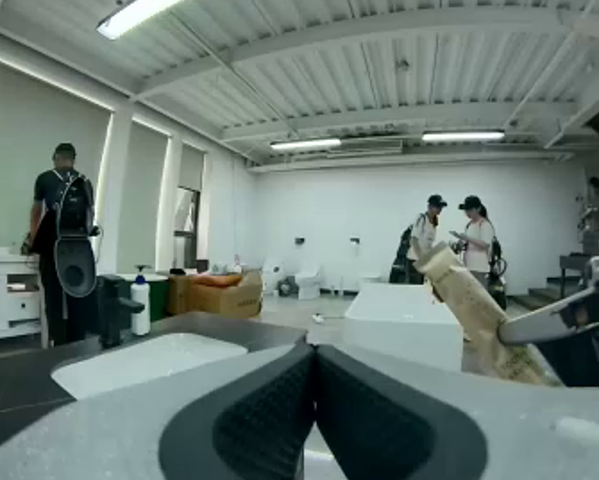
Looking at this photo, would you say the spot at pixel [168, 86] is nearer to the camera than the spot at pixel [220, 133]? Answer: Yes.
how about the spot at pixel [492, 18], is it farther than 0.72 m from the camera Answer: Yes.
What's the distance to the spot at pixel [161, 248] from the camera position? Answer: It's 3.87 m away.
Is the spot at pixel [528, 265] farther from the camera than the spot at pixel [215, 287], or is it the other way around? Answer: The spot at pixel [528, 265] is the farther one.
